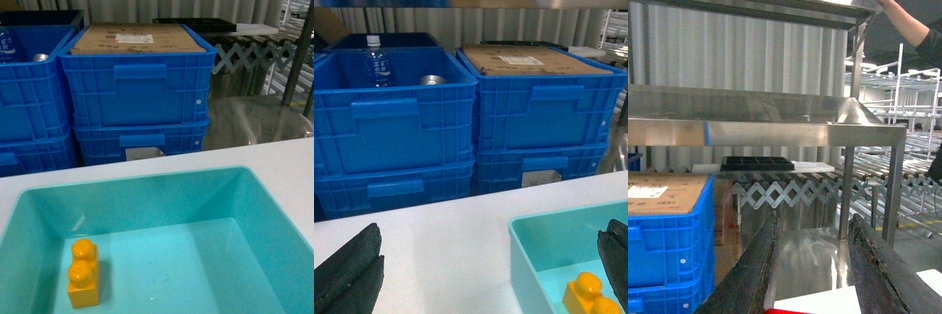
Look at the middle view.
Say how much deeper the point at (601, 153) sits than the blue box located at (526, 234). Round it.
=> About 30 cm.
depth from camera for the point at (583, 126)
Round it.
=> About 59 cm.
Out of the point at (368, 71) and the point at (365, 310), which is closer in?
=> The point at (365, 310).
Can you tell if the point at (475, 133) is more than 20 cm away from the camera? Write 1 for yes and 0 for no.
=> 1
